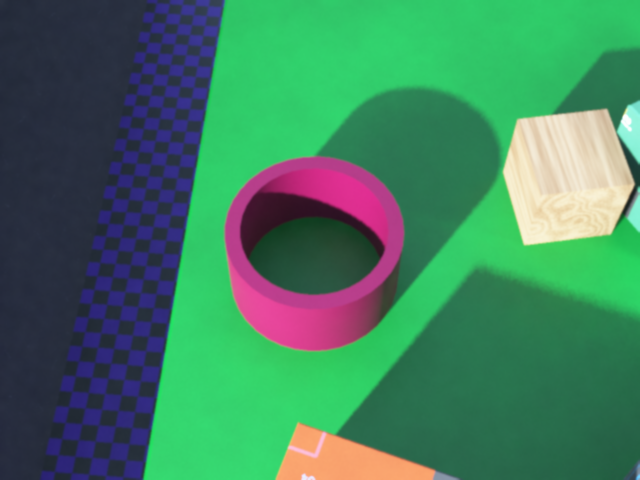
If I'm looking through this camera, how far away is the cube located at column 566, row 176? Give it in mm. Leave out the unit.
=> 536
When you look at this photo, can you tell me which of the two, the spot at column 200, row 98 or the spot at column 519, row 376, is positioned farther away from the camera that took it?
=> spot at column 200, row 98
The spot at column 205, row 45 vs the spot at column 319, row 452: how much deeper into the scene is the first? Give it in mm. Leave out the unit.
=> 1416
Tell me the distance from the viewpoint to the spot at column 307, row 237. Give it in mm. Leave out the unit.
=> 575
